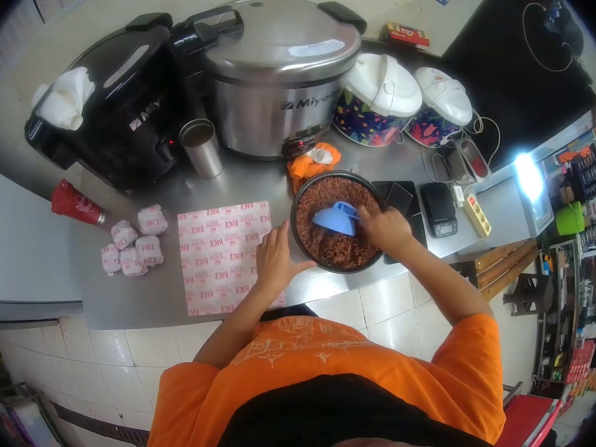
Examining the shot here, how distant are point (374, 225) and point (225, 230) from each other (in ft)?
1.192

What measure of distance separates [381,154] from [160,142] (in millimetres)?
671

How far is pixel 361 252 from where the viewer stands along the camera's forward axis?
0.500 m

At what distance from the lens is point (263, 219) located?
0.597m

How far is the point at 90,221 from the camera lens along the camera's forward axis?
445mm

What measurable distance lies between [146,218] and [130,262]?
12.4 centimetres

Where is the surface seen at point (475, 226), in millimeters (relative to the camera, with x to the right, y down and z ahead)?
(679, 10, 685)

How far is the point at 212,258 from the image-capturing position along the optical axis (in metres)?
0.551

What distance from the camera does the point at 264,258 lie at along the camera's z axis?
42.7 cm

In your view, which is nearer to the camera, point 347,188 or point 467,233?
point 347,188

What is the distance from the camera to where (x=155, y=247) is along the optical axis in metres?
0.494

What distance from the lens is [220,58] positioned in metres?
0.316

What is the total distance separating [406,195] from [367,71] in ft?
1.271

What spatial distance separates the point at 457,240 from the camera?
26.21 inches

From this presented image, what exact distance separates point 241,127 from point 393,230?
0.431 m

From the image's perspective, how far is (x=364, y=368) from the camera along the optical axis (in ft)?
0.697

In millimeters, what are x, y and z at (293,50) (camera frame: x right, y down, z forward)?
(-6, -294, 310)

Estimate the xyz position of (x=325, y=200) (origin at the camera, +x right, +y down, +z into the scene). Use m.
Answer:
(0.066, -0.057, 0.563)

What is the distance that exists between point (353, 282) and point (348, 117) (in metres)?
0.465

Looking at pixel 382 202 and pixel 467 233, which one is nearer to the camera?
pixel 382 202
